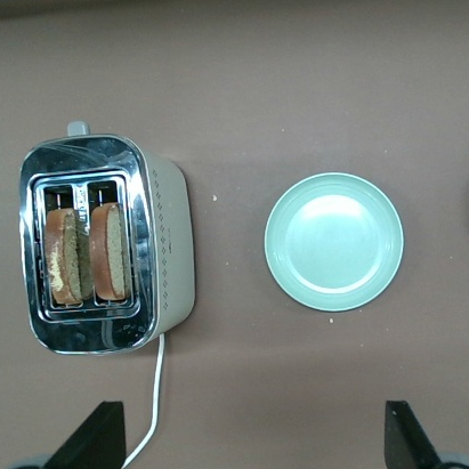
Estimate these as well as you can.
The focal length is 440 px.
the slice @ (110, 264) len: 10.3 centimeters
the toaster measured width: 20.9 centimeters
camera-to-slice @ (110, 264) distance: 45.6 centimeters
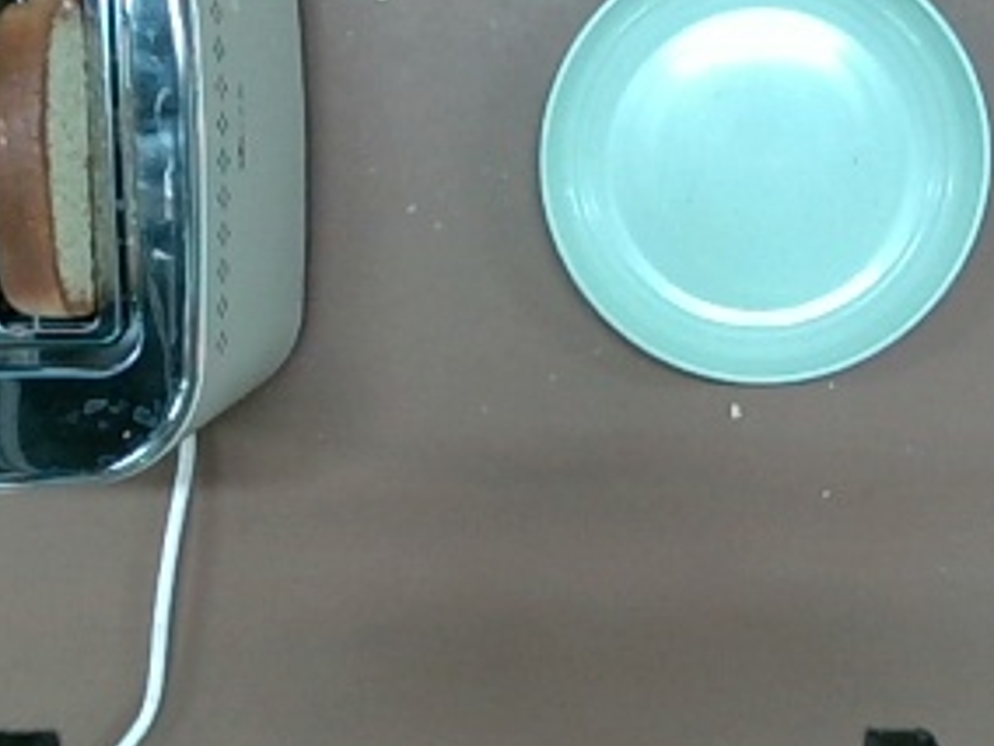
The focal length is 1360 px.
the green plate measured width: 19.9 centimeters
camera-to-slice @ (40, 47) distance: 41.7 centimeters
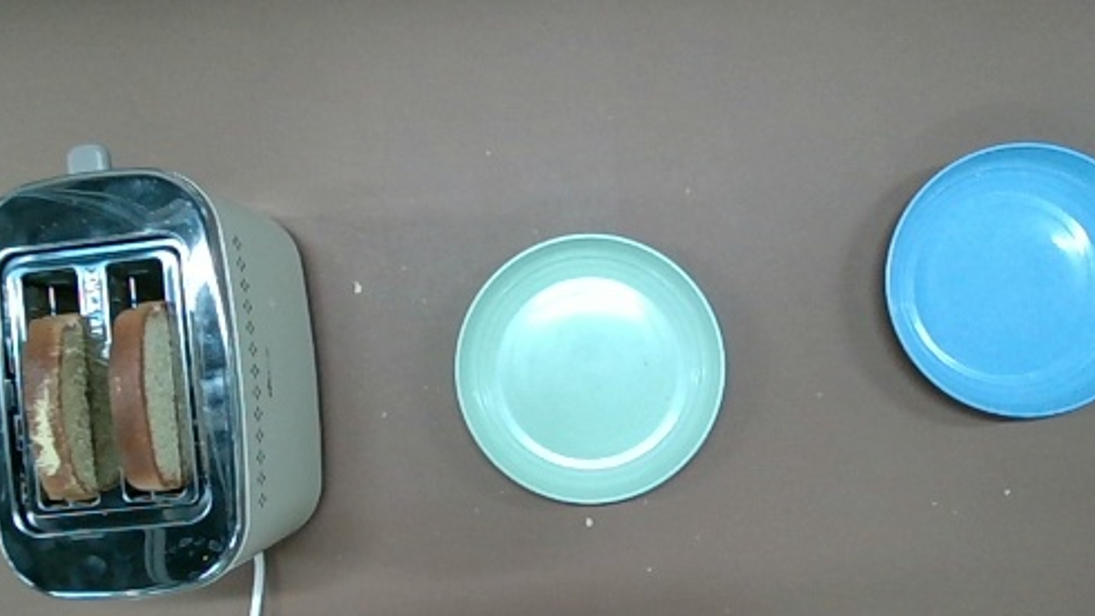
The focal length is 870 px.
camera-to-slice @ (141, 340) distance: 46.2 centimeters
